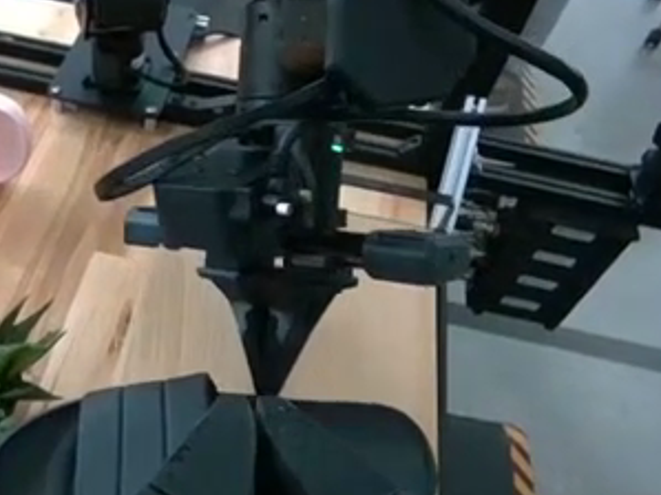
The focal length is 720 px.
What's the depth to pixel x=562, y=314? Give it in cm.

95.4cm

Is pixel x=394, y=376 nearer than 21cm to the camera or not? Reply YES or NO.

NO

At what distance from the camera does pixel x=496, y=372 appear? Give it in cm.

186.8cm

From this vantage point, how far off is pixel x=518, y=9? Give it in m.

0.689m

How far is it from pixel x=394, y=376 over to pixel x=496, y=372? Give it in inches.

57.8in

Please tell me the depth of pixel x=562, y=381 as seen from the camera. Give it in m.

1.896m

